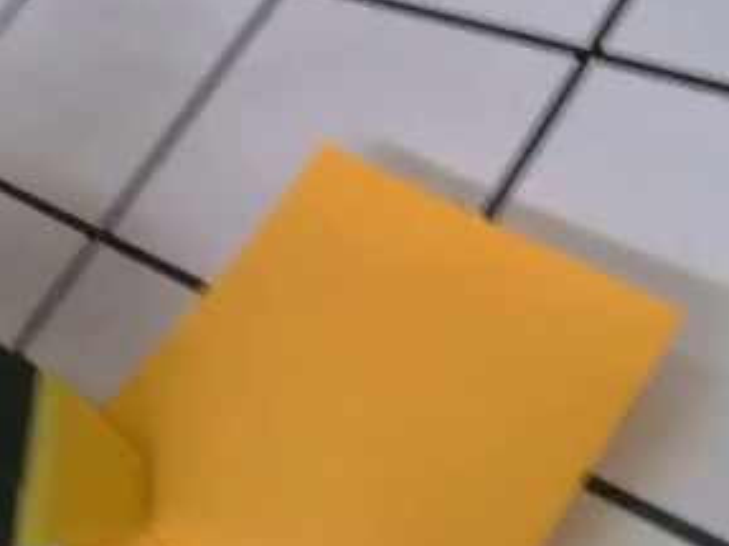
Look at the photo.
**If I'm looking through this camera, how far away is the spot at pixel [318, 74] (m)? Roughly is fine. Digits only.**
0.29

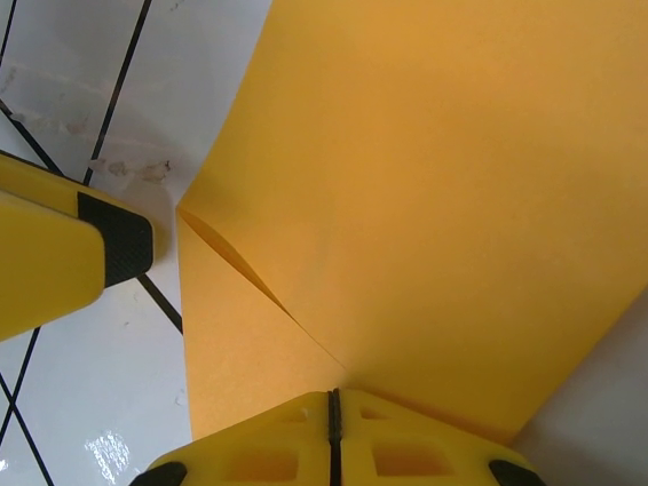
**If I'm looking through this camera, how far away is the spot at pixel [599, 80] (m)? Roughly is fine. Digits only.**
0.07

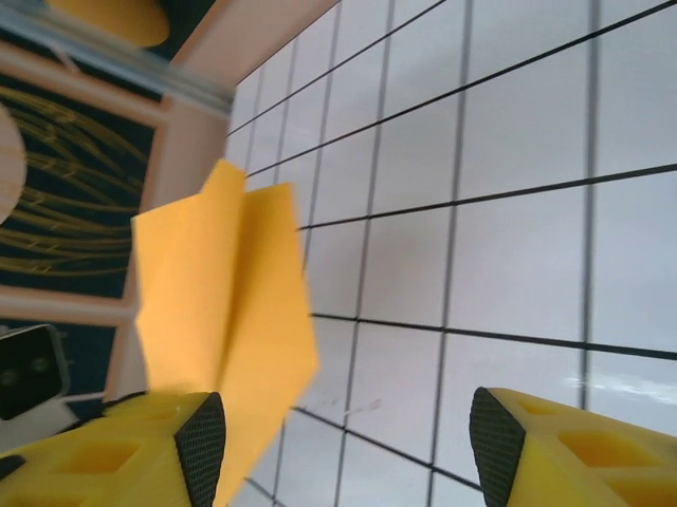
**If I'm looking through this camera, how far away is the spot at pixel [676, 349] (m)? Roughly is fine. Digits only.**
0.21

